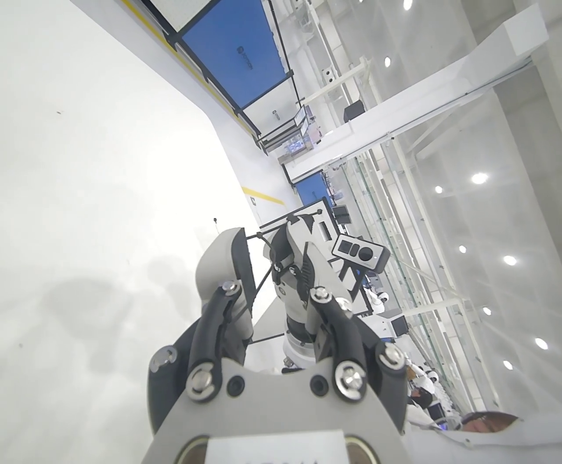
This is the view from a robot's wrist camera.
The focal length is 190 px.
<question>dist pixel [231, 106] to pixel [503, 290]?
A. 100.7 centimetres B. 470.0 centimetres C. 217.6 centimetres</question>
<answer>B</answer>
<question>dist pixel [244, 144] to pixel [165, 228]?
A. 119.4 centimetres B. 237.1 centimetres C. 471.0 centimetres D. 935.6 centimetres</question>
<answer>B</answer>
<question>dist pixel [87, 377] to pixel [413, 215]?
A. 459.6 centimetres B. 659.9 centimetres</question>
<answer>A</answer>
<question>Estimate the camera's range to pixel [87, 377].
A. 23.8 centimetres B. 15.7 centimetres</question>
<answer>B</answer>
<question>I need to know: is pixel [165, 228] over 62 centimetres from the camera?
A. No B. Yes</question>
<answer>A</answer>
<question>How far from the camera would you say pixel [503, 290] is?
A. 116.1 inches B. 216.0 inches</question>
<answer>A</answer>
